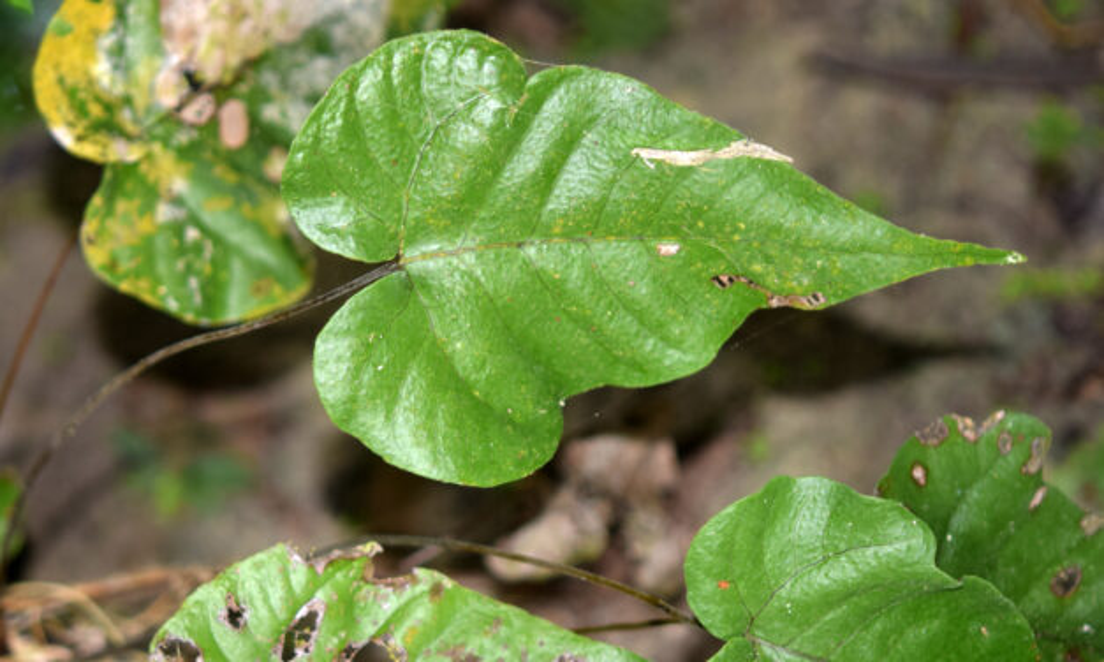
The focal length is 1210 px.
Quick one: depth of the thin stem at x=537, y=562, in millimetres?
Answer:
It's about 181 mm away.
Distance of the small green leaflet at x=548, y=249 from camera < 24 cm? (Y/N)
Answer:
Y
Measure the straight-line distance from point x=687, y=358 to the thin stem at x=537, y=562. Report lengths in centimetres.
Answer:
Best guess: 4 cm.
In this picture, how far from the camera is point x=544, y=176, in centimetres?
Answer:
Close to 17 cm.
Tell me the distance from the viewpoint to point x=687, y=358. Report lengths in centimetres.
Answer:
Roughly 16 cm.
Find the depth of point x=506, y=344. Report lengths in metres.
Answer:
It's roughly 0.17 m from the lens.
